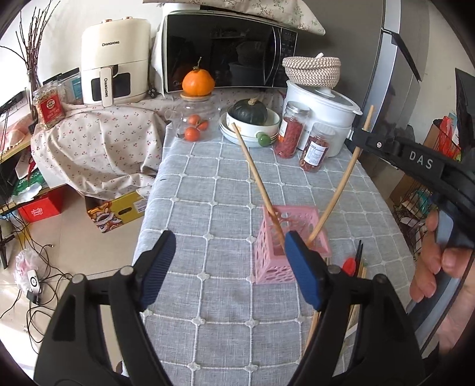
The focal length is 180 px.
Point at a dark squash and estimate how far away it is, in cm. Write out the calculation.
Position in the image: (251, 111)
Edge pixels: (229, 106), (268, 114)
Span in pixels = sqrt((268 - 229)^2 + (114 - 106)^2) = 40 px
Real span: about 10.6 cm
Depth = focal length * real span / span in pixels = 180 * 10.6 / 40 = 47.7 cm
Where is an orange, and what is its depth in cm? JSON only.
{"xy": [198, 83], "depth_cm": 37.7}
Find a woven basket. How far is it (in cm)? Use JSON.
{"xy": [312, 70], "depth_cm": 36.6}
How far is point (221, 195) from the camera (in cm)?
35.5
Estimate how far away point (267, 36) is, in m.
0.424
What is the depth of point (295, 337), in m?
0.174
